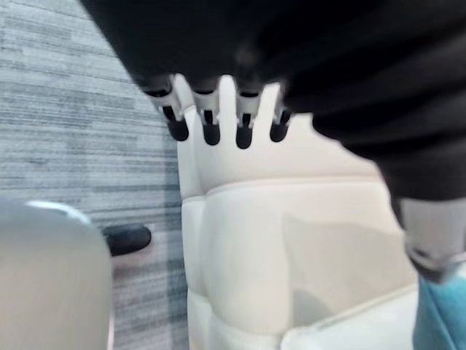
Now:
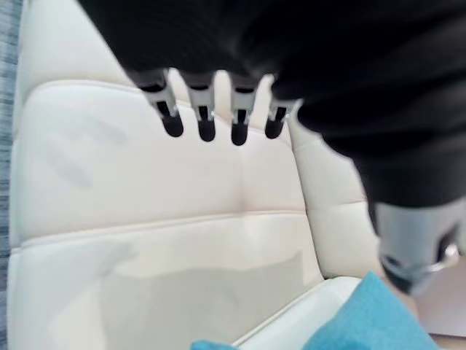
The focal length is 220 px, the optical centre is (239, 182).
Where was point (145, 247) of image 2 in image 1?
[315, 187]
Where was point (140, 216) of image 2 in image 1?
[310, 161]
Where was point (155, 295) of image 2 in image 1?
[326, 227]
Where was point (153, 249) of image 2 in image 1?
[321, 190]
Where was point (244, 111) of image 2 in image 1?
on the gripper
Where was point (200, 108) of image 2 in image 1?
on the gripper
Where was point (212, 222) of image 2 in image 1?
[361, 173]
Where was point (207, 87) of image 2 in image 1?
on the gripper
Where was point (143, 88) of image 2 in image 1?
on the gripper
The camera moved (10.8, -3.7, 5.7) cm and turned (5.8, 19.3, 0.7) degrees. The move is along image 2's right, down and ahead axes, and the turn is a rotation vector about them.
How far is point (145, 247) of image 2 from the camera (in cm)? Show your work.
In image 1: (315, 187)
Lens distortion: small
With the camera's turn undone = (315, 187) rotated by (-5.8, -19.3, -0.7) degrees = (238, 208)
Parallax in x = 238 - 145 = 93 px
Pixels from centre = 238 - 239 = -1 px
Depth = (focal length * move right - pixels from centre * move ahead) / parallax = (220 * 10.8 - (-1) * 5.7) / 93 = (2376 - (-5.7)) / 93 = 2381.7 / 93 = 25.6 cm
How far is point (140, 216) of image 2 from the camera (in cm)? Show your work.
In image 1: (310, 161)
Lens distortion: small
With the camera's turn undone = (310, 161) rotated by (-5.8, -19.3, -0.7) degrees = (233, 184)
Parallax in x = 233 - 140 = 93 px
Pixels from centre = 233 - 239 = -6 px
Depth = (focal length * move right - pixels from centre * move ahead) / parallax = (220 * 10.8 - (-6) * 5.7) / 93 = (2376 - (-34.2)) / 93 = 2410.2 / 93 = 25.9 cm
